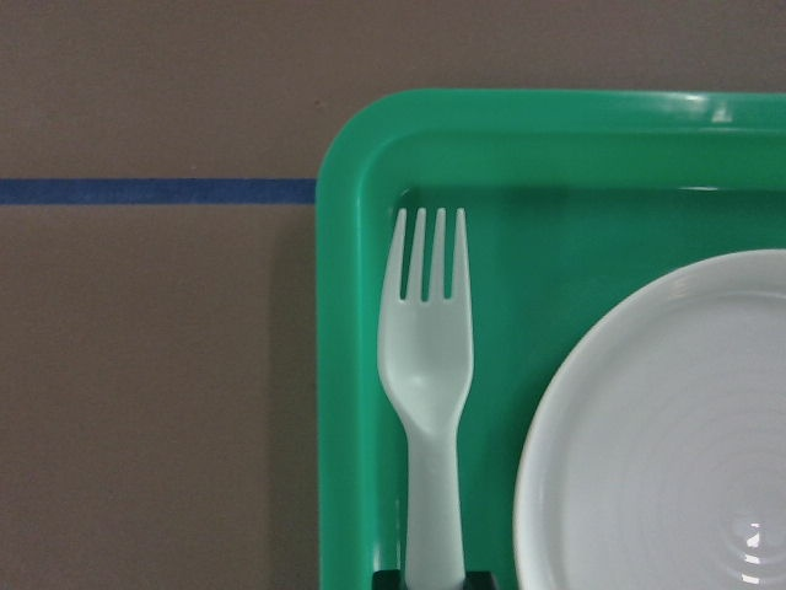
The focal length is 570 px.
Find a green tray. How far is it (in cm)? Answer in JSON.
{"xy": [591, 193], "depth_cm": 21.1}
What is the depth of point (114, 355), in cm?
20.7
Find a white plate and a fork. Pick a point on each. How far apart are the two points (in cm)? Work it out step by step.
White plate: at (651, 486), depth ≈ 19.6 cm
Fork: at (424, 338), depth ≈ 16.0 cm
Difference in the image plane ≈ 9.7 cm
Depth difference = 19.6 - 16.0 = 3.6 cm
Total distance = sqrt(difference in the image plane^2 + depth difference^2) = sqrt(9.7^2 + 3.6^2) = 10.3 cm
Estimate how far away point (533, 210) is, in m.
0.21
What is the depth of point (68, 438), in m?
0.20
